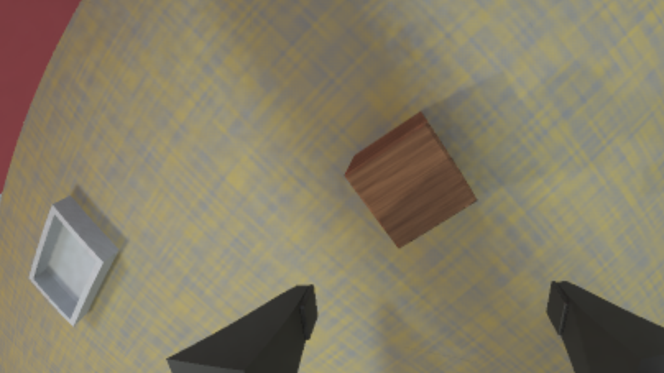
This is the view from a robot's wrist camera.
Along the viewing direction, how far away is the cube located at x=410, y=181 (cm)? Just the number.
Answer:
17.7
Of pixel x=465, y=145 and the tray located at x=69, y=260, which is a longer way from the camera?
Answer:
tray located at x=69, y=260
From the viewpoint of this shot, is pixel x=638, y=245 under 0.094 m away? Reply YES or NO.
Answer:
NO.
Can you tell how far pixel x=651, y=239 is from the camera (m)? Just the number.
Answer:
0.206
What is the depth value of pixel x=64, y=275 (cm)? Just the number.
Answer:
29.2
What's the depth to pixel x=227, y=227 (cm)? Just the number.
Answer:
25.1
